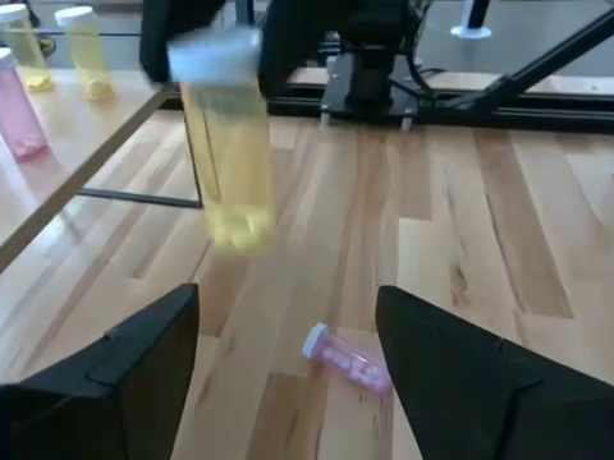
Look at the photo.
In the image, the sideways direction away from the yellow bottle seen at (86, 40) for the gripper is right.
Gripper direction (vertical, image) to get away from the yellow bottle: down.
